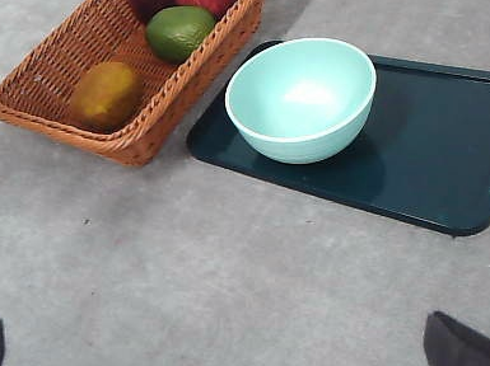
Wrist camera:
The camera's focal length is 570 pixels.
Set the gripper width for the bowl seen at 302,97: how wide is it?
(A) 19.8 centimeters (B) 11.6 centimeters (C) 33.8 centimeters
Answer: (B)
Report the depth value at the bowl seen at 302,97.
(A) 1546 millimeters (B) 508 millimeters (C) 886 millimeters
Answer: (B)
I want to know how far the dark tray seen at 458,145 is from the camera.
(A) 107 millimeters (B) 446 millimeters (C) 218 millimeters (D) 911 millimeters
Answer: (B)
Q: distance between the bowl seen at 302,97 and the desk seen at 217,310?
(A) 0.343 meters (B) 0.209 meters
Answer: (B)
